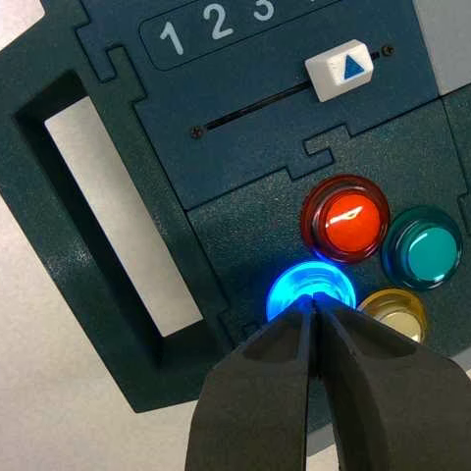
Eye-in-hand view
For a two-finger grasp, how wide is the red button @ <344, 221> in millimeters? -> 30 millimetres
